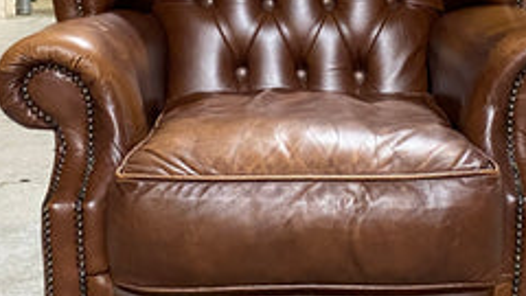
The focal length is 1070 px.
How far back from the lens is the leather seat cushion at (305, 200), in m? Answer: Depth: 1.40 meters.
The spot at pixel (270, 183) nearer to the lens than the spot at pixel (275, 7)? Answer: yes
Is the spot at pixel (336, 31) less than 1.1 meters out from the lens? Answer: no
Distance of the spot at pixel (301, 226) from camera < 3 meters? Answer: yes
